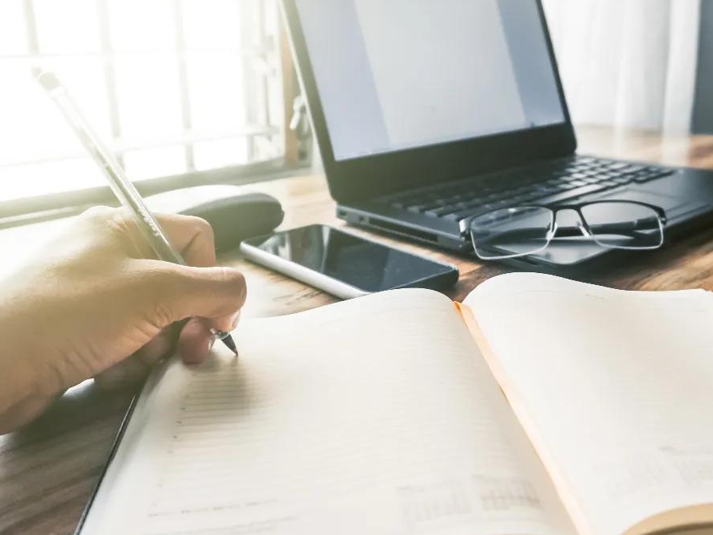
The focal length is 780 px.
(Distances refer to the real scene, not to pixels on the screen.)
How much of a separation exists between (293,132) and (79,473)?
124cm

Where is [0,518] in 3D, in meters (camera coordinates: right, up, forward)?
(-0.16, -0.11, 0.37)

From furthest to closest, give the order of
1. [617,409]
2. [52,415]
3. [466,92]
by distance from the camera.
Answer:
[466,92]
[52,415]
[617,409]

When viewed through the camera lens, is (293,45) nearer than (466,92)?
Yes

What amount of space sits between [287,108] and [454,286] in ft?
3.37

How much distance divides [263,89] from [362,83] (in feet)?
2.85

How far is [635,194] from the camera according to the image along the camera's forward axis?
0.81 meters

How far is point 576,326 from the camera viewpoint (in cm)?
46

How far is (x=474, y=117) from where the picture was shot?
0.94 meters

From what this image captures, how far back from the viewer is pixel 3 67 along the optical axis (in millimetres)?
1359

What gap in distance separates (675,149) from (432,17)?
53cm

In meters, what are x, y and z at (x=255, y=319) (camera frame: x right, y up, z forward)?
(-0.07, -0.04, 0.56)

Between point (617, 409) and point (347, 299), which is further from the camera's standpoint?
point (347, 299)

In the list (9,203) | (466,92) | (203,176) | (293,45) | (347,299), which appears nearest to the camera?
(347,299)

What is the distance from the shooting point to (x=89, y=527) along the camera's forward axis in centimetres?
33

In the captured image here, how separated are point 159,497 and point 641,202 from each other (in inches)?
21.9

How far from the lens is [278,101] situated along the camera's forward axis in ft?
5.38

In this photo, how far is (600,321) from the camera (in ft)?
1.57

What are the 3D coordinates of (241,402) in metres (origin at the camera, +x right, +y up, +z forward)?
(-0.06, -0.07, 0.42)

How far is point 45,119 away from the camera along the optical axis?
155 cm

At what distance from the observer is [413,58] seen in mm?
888

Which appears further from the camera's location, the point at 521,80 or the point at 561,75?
the point at 561,75
